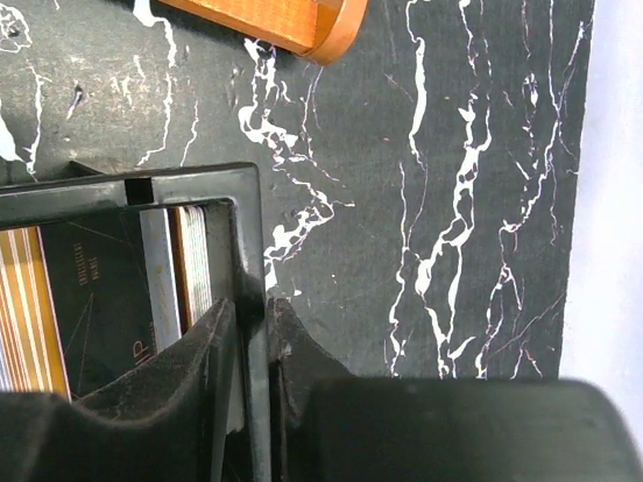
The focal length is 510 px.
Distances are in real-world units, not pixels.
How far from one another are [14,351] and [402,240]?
200 millimetres

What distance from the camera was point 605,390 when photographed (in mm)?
416

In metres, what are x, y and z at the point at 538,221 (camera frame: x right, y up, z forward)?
(0.143, 0.013, 0.349)

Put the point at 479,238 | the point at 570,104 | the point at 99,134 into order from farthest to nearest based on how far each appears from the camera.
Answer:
the point at 570,104 > the point at 479,238 > the point at 99,134

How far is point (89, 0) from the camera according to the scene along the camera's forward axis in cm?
17.8

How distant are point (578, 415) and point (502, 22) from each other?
0.306 m

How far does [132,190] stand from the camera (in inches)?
4.71

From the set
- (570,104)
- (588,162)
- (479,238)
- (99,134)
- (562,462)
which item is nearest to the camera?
(562,462)

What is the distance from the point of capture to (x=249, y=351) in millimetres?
145

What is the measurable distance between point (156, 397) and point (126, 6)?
0.547ft

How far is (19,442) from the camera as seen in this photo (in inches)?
1.20

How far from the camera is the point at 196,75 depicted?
0.205 meters

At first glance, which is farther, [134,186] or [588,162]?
[588,162]

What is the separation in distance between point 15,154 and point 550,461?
19.4 cm

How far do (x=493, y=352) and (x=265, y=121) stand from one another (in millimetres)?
228

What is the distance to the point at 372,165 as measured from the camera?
0.264 meters

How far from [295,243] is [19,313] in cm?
13.1

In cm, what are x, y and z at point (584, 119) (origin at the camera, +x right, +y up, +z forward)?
(17.5, 8.2, 35.7)

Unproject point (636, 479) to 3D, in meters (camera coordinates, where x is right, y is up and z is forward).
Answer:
(0.019, -0.015, 0.032)

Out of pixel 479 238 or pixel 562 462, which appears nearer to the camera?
pixel 562 462

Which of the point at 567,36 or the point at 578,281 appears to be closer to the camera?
the point at 567,36

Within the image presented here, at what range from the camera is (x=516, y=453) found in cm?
3.2

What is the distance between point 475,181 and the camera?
30.9 centimetres
